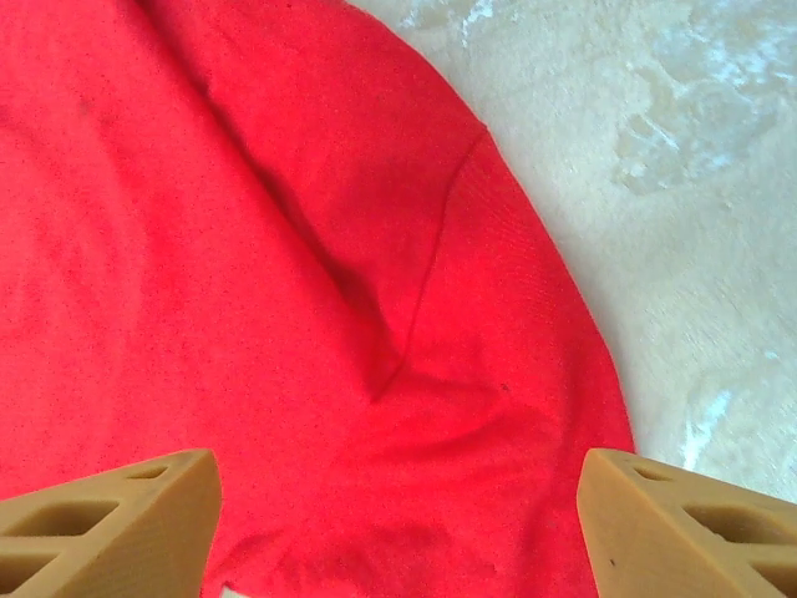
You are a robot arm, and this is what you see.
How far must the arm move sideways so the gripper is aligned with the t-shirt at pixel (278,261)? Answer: 4.6 centimeters left.
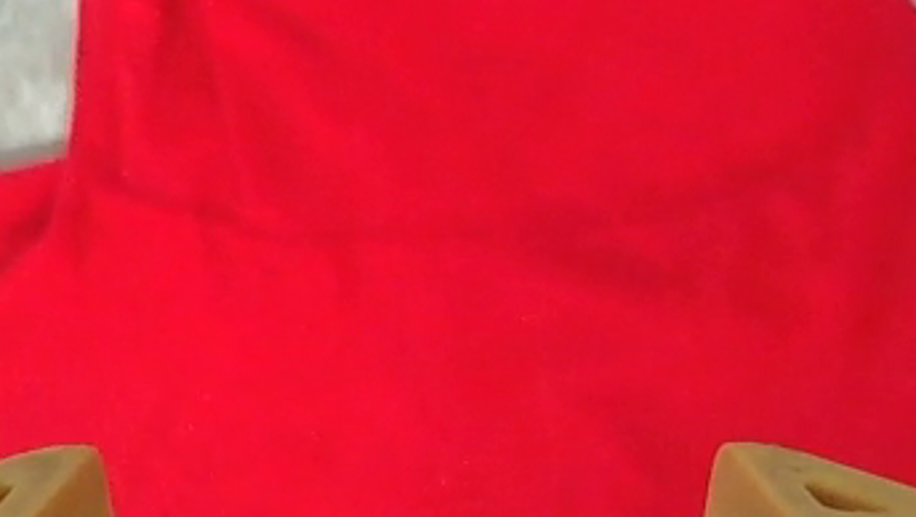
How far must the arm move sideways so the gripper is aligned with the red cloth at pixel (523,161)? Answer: 2.6 centimeters right.
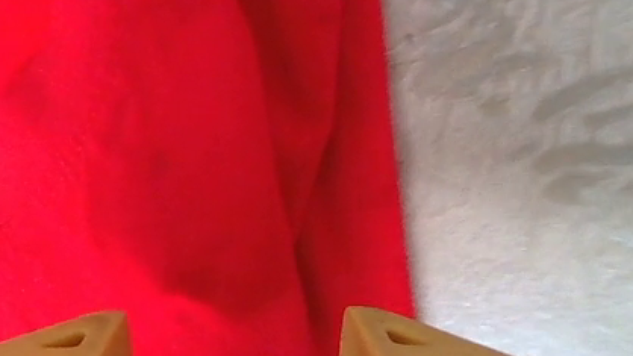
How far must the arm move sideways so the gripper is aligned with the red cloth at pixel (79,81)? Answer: 3.7 centimeters left.
